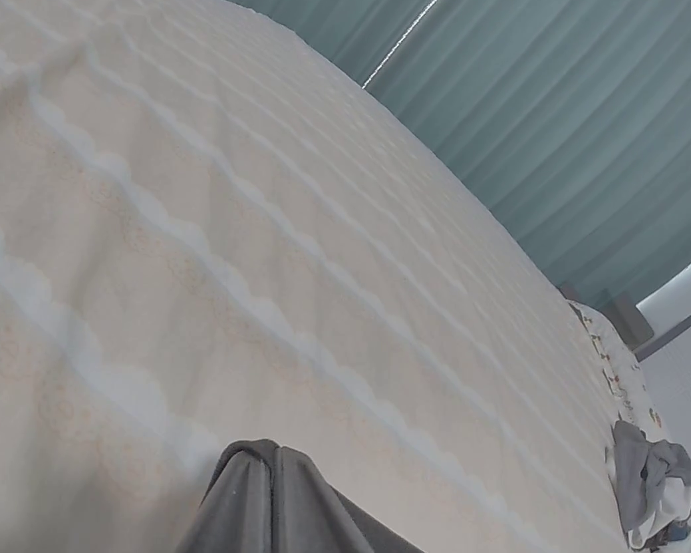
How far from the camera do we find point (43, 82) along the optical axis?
5.32 inches

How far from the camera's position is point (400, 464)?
0.546 ft

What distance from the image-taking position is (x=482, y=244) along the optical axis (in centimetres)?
64.1

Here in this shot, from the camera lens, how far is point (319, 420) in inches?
5.83

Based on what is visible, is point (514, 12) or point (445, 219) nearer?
point (445, 219)

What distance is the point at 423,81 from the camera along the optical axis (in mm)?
1366

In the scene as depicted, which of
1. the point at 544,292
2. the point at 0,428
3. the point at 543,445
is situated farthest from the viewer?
the point at 544,292

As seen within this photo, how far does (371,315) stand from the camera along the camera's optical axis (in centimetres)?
23.0

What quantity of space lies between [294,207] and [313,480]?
0.197 metres

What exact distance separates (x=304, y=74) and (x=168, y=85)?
1.395 feet

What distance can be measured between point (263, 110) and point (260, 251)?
21.3cm

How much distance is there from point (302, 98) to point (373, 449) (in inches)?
17.86

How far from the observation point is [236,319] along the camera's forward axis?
14.8cm

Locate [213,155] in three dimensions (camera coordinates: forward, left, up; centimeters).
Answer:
(21.2, 8.6, 8.2)

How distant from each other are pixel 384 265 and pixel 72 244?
8.86 inches

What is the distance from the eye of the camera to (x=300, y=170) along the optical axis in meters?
0.289

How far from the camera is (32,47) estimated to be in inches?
5.86

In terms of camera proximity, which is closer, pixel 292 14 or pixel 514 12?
pixel 514 12

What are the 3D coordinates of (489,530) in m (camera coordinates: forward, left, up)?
(0.185, -0.098, -0.157)

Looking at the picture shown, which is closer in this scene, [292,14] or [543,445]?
[543,445]

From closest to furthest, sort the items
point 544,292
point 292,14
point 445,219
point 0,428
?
point 0,428 < point 445,219 < point 544,292 < point 292,14

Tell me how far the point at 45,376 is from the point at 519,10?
68.44 inches

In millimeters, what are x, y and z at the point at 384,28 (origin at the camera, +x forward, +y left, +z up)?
(1284, -205, 1038)
